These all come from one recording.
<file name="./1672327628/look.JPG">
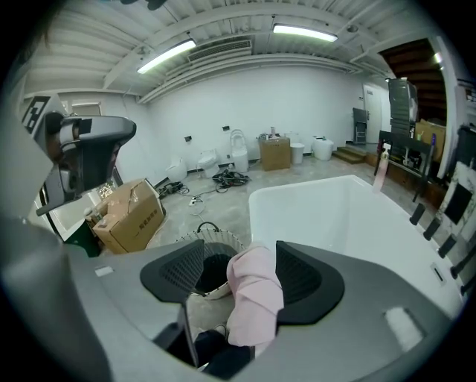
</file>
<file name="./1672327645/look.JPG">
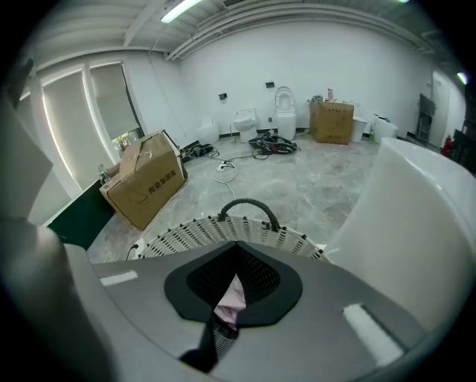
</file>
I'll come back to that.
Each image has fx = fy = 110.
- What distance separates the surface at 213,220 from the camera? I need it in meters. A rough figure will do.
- About 0.3 m.
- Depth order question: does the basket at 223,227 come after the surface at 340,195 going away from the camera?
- No.
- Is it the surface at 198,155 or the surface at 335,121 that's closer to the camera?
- The surface at 335,121.
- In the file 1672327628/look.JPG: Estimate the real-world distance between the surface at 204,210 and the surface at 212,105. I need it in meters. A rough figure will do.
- About 2.6 m.
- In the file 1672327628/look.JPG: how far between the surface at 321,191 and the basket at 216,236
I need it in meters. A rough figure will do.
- About 0.7 m.
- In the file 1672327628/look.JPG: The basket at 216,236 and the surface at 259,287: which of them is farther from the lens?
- The basket at 216,236.
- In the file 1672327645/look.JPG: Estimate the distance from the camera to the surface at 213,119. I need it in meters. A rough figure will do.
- About 2.5 m.
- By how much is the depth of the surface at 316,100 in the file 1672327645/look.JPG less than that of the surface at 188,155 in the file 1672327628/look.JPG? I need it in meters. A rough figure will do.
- 1.7 m.
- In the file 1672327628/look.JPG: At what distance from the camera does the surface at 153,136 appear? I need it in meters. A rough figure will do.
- About 2.7 m.
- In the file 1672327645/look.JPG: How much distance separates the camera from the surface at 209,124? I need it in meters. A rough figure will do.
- About 2.4 m.
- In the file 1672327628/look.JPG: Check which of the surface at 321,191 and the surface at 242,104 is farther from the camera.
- The surface at 242,104.
